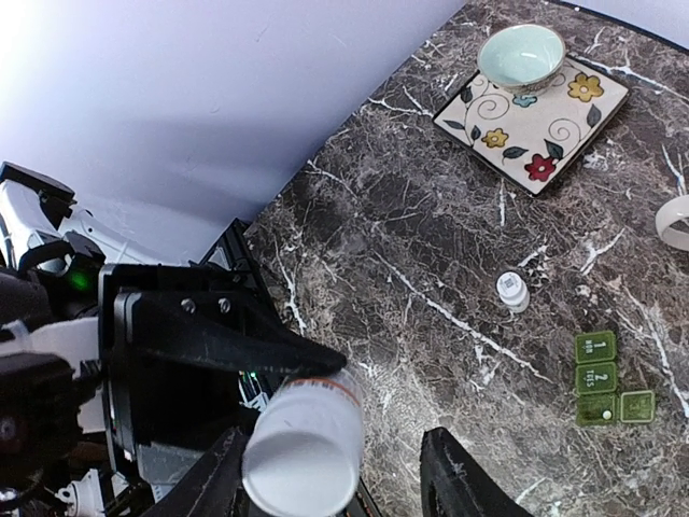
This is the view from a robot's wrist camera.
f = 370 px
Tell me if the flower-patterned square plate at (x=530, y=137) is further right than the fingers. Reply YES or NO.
YES
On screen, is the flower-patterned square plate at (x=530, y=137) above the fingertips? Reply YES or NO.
YES
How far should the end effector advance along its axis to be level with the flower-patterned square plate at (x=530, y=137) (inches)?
14.4
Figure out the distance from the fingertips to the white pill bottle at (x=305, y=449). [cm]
1.8
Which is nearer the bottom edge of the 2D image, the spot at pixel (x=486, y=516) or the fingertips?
the spot at pixel (x=486, y=516)
